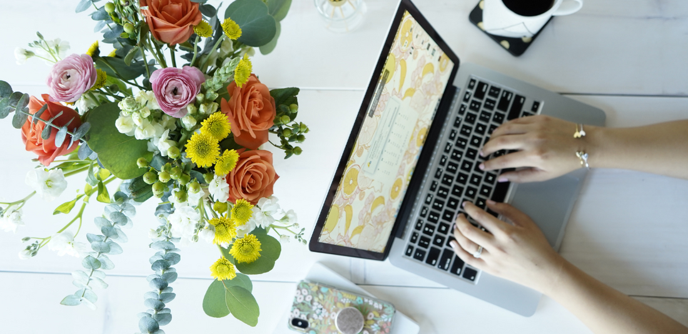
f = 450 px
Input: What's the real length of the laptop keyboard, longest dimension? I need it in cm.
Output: Approximately 28.4 cm.
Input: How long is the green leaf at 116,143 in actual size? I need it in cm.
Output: Approximately 7.4 cm.
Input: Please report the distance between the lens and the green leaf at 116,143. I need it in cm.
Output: Approximately 41.9 cm.
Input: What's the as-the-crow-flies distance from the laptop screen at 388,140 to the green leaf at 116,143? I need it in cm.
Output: Approximately 29.8 cm.
